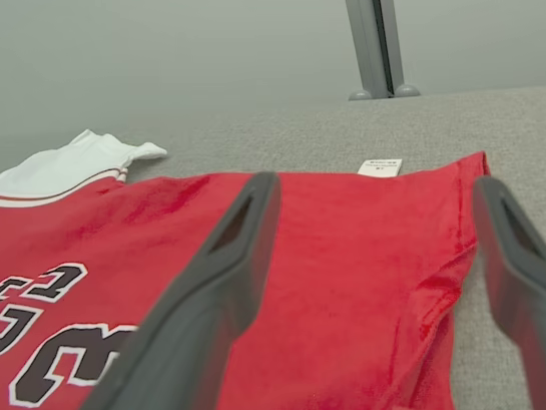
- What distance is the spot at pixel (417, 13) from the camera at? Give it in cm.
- I'd say 62.3 centimeters.
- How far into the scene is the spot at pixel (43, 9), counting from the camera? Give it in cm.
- That's 82.1 centimeters.
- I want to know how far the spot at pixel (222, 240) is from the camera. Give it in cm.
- Maybe 9.2 centimeters.
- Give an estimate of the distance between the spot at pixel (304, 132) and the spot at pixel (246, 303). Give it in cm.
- I get 31.7 centimeters.
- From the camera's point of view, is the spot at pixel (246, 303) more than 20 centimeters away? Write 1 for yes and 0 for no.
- 0
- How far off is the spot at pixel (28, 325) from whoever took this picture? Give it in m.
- Close to 0.283 meters.
